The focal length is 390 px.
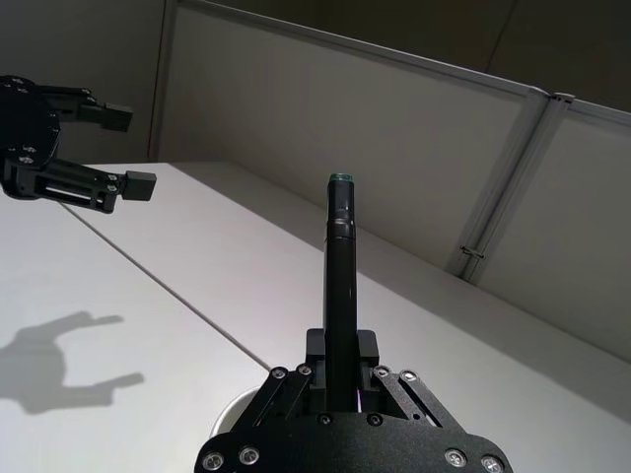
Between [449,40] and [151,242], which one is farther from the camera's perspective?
[449,40]

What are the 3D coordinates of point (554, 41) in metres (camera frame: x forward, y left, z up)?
(1.886, -1.166, 0.966)

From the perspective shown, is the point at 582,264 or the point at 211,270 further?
the point at 582,264

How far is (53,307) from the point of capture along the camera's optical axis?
403mm

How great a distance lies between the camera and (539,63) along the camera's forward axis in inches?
76.46

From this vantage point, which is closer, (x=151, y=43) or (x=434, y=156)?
(x=434, y=156)

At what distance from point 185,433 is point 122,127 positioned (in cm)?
26.1

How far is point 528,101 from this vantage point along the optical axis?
67.6cm

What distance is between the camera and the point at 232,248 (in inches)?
24.67

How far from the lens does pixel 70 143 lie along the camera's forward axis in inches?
54.08

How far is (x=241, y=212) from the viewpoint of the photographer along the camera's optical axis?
77.0 centimetres

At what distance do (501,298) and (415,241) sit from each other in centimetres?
20.4

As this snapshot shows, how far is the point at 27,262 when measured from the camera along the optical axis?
1.498ft

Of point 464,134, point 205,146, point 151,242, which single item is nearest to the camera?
point 151,242

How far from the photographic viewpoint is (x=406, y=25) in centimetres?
209.6

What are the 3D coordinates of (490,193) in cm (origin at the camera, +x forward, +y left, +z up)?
(73.9, -33.1, 8.5)

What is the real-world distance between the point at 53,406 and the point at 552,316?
30.78 inches

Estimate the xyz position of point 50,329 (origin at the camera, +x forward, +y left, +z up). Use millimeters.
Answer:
(377, 262, -90)

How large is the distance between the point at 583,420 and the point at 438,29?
2046 millimetres

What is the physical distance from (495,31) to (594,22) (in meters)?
0.43

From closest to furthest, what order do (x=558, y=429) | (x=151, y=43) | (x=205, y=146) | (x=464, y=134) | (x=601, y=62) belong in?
1. (x=558, y=429)
2. (x=464, y=134)
3. (x=205, y=146)
4. (x=151, y=43)
5. (x=601, y=62)

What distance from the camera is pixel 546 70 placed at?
194.1 cm

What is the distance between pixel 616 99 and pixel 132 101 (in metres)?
2.19
